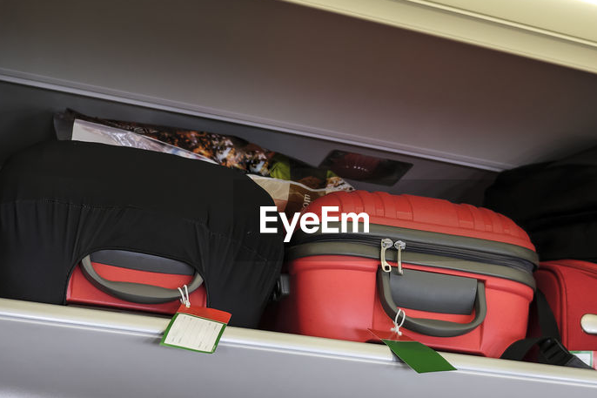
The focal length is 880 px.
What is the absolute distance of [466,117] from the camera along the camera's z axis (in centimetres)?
177

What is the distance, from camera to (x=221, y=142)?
1733mm

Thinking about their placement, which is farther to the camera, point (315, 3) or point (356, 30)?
point (356, 30)

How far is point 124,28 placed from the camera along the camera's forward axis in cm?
159

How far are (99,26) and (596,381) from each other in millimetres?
1063

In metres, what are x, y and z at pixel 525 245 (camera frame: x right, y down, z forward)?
(0.42, 0.09, 1.60)

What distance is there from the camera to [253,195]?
1.49 metres

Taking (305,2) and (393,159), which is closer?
(305,2)

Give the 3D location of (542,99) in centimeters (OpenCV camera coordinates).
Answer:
(49, -20, 175)

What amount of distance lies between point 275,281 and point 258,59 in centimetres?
42

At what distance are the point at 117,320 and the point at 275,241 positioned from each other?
30 cm

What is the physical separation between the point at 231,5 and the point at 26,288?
23.1 inches

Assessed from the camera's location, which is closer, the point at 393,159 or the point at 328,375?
the point at 328,375

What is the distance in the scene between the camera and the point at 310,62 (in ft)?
5.42

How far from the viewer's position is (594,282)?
167 cm

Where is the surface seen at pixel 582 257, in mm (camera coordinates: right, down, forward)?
(561, 115, 1693)

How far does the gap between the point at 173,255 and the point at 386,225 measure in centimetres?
36

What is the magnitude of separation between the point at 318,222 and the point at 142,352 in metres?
0.37

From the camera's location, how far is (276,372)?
1419 millimetres

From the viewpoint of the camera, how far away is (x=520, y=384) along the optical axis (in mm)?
1460

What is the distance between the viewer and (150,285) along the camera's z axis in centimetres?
143
